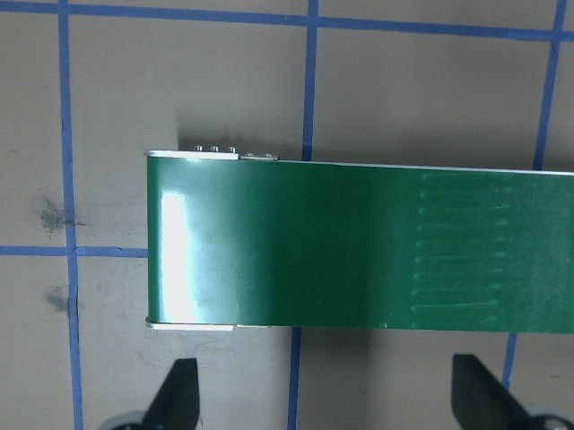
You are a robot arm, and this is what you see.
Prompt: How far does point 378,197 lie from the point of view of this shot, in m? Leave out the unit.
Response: 0.363

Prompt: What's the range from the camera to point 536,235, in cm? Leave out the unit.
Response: 37.3

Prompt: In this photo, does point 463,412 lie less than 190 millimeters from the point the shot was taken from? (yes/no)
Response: Yes.

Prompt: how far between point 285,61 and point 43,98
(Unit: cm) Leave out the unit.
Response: 24.3

